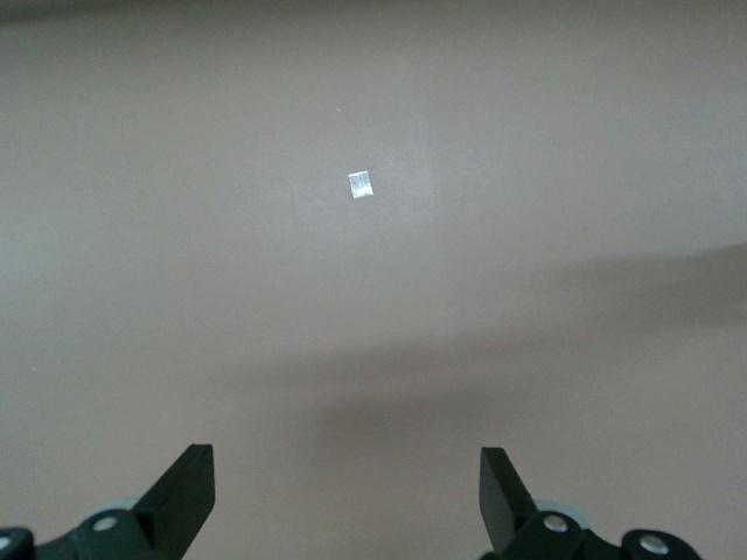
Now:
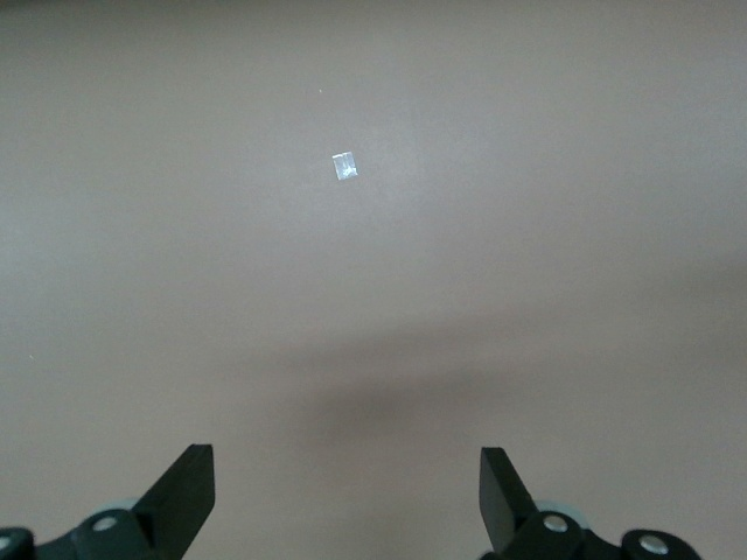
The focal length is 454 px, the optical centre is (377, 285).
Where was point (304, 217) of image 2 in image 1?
[317, 235]
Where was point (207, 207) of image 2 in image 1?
[220, 221]
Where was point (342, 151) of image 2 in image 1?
[358, 170]
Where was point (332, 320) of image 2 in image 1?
[342, 339]
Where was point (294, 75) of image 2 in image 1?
[313, 93]
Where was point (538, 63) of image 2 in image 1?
[556, 89]
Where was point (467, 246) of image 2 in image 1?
[481, 269]
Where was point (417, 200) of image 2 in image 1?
[432, 221]
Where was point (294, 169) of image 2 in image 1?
[309, 187]
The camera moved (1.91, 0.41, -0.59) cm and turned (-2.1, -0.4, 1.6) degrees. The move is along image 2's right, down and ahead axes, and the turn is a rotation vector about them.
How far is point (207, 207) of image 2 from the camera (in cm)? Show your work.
Same point in image 1: (220, 221)
Lens distortion: small
Corrected for the turn = (220, 221) rotated by (2.1, 0.4, -1.6) degrees = (221, 209)
Parallax in x = 221 − 207 = 14 px
Pixels from centre = 221 − 377 = -156 px
Depth = (focal length × move right − pixels from centre × move ahead) / parallax = (454 × 1.91 − (-156) × (-0.59)) / 14 = (867.14 − 92.04) / 14 = 775.1 / 14 = 55.4 cm
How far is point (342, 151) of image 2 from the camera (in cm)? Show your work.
Same point in image 1: (358, 170)
Lens distortion: small
Corrected for the turn = (358, 170) rotated by (2.1, 0.4, -1.6) degrees = (358, 153)
Parallax in x = 358 − 342 = 16 px
Pixels from centre = 358 − 377 = -19 px
Depth = (focal length × move right − pixels from centre × move ahead) / parallax = (454 × 1.91 − (-19) × (-0.59)) / 16 = (867.14 − 11.21) / 16 = 855.93 / 16 = 53.5 cm
